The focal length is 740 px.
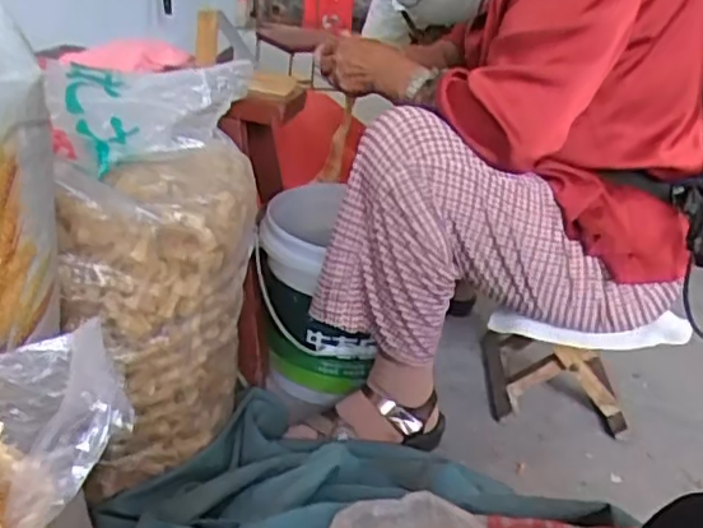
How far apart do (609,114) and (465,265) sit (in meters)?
0.246

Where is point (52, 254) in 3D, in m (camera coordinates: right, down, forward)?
(-0.228, -0.007, 0.566)

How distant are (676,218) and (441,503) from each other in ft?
1.656

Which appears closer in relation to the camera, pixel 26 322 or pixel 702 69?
pixel 26 322

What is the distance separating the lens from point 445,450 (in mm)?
1030

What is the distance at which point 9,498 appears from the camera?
300 millimetres

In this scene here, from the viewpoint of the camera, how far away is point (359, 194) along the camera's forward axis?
0.854 m

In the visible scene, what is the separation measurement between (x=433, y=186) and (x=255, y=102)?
0.298 metres

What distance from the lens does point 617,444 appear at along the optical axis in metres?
1.095

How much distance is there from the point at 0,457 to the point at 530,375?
919 millimetres

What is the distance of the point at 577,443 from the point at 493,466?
0.145 metres

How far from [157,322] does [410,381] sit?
1.208 feet

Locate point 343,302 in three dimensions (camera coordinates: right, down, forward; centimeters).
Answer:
(-1.0, 4.7, 91.0)

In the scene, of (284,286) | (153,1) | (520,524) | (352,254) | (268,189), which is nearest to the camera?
(520,524)

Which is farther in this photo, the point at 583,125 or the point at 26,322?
the point at 583,125

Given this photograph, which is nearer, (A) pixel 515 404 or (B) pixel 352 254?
(B) pixel 352 254

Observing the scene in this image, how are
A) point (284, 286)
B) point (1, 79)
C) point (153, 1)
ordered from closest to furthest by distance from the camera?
point (1, 79) → point (284, 286) → point (153, 1)

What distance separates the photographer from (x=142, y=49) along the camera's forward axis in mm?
1045

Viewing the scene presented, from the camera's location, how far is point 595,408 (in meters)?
1.160

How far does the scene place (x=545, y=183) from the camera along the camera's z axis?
89.0 centimetres

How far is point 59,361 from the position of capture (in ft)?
1.246

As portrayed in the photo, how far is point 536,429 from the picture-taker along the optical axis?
3.599ft

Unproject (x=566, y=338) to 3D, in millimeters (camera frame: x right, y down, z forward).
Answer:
(291, 101, 1015)
